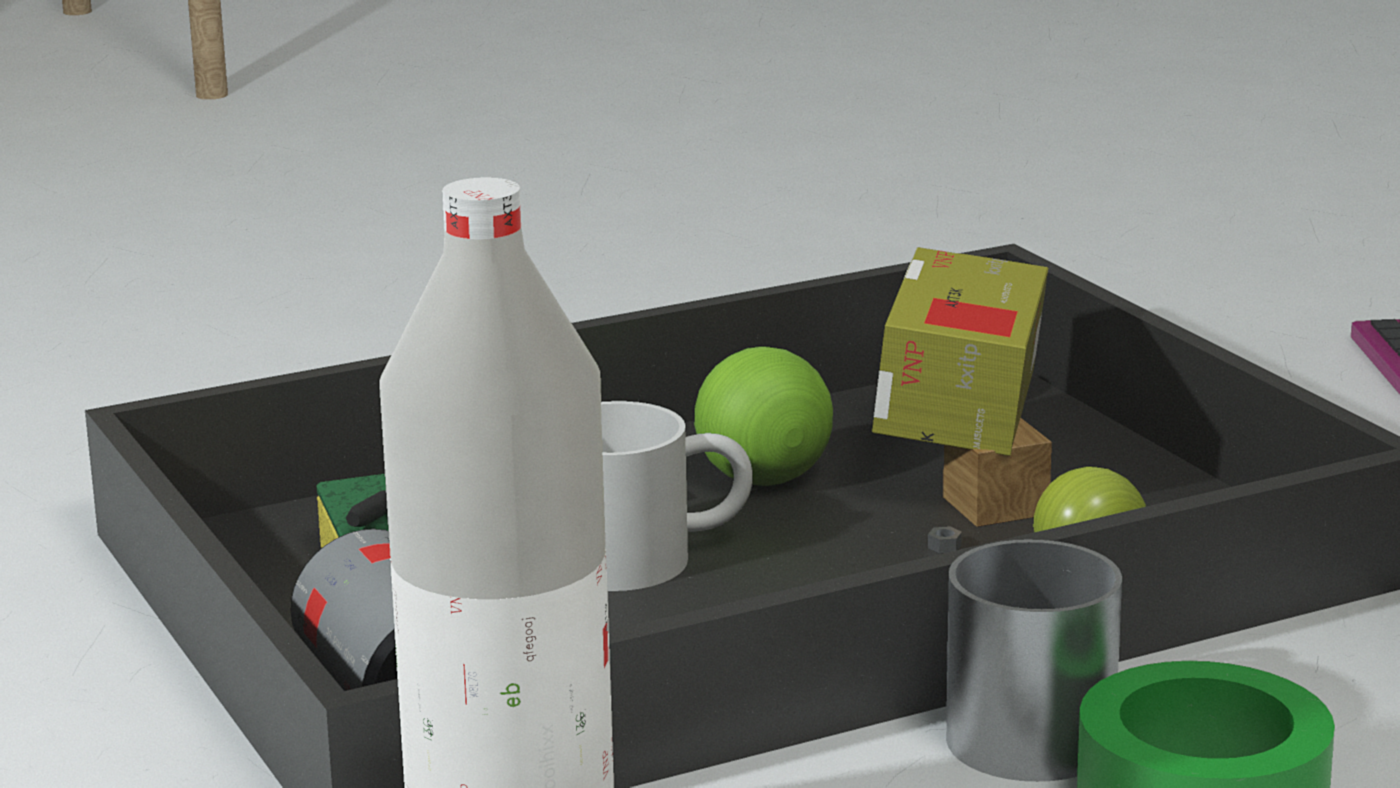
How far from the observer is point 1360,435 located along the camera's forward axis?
1458 millimetres

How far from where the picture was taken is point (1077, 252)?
6.501 ft

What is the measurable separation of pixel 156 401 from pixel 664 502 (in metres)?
0.296

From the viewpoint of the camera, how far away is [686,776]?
1275 millimetres

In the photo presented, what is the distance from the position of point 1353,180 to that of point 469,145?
70.7 centimetres

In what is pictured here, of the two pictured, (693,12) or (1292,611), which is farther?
(693,12)

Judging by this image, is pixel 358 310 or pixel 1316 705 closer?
pixel 1316 705

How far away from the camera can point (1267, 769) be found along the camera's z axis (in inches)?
46.22

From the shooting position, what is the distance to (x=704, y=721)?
127.3 cm

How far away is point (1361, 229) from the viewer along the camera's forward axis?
2.020 metres

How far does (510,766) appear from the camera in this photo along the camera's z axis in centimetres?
112.1

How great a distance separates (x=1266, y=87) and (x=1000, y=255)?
0.739m

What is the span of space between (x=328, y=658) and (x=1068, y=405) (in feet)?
1.876

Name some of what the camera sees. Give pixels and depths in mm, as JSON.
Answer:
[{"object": "mug", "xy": [1027, 654], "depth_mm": 1242}, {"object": "nut", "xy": [944, 539], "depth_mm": 1491}]

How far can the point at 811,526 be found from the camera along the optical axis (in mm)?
1531

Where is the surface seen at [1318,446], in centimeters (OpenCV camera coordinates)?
(33.4, 2.8, 149.2)

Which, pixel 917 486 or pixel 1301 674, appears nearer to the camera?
pixel 1301 674

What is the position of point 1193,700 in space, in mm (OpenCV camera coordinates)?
(224, 139, 1258)
